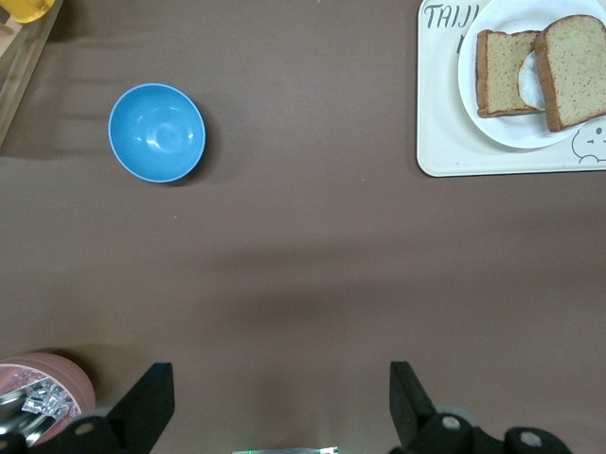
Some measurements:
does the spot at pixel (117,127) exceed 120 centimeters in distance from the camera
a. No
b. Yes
a.
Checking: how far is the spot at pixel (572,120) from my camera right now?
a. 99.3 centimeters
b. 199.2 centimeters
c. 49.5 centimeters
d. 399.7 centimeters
c.
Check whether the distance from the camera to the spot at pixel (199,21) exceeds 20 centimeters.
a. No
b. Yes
b.
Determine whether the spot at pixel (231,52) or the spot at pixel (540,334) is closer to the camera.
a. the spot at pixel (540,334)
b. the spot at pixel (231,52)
b.
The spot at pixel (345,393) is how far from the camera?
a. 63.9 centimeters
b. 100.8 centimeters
a.
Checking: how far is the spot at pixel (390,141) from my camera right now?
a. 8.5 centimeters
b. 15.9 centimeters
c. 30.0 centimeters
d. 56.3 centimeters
d.
